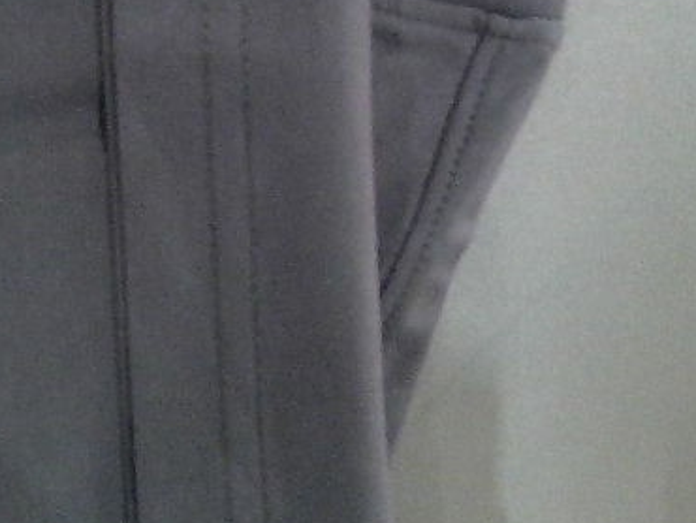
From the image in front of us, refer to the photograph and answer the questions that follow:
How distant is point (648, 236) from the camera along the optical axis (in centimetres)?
17.0

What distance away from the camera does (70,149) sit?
0.133 meters

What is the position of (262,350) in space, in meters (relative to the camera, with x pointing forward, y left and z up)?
(0.143, 0.014, -0.015)

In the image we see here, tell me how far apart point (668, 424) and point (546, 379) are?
2.8 centimetres

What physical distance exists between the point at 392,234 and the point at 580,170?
0.127ft

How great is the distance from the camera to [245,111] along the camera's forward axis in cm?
13.7

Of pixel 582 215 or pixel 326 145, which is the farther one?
pixel 582 215

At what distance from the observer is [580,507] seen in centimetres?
17.3

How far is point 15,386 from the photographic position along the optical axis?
135mm

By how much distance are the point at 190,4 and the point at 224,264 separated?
0.042 meters

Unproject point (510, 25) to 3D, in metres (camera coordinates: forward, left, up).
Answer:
(0.153, -0.028, 0.041)

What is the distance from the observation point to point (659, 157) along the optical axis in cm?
16.9

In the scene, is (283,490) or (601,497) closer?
(283,490)

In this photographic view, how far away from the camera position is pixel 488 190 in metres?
0.158

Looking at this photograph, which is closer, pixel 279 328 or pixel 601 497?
pixel 279 328

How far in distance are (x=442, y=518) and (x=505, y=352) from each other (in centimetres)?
3.2

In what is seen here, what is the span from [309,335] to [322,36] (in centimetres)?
4.9

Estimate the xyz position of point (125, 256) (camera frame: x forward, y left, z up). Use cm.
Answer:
(13.7, 3.6, 0.1)

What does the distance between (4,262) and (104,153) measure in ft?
0.076

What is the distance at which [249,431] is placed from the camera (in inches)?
5.70

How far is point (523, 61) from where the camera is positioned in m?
0.155
